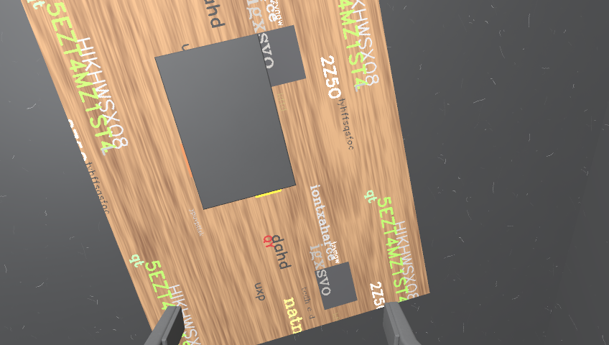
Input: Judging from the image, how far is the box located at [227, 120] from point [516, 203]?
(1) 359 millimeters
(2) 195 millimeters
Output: 1
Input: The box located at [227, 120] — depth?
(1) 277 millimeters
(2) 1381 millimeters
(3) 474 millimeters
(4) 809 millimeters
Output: 1
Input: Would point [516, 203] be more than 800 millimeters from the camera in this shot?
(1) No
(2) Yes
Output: 1
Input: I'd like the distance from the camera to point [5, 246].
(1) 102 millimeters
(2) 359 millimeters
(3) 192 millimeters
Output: 2
